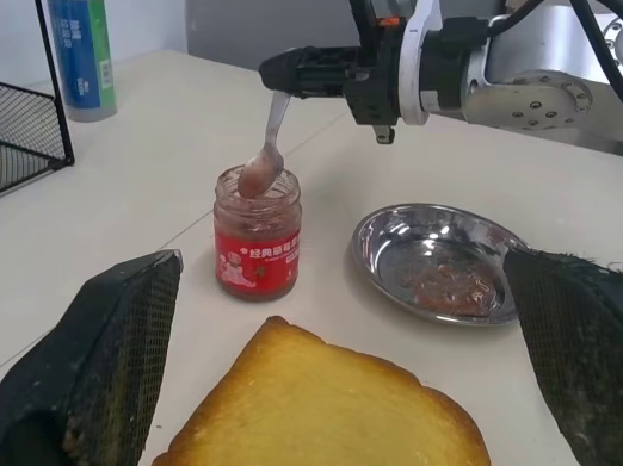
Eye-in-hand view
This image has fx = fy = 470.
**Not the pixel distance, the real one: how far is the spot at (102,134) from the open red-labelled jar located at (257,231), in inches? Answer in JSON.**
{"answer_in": 12.7}

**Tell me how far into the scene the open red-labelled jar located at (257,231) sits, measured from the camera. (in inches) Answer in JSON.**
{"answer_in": 11.4}

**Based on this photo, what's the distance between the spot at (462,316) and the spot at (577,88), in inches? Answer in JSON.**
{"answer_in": 5.9}

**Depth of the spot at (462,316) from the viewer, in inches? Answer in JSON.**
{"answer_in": 12.1}

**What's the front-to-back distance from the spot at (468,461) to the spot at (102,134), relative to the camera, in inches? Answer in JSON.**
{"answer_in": 11.7}

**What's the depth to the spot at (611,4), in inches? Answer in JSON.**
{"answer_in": 8.1}

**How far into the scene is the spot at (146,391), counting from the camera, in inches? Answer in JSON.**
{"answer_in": 3.0}

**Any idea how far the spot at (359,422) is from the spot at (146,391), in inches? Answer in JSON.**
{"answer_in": 6.9}

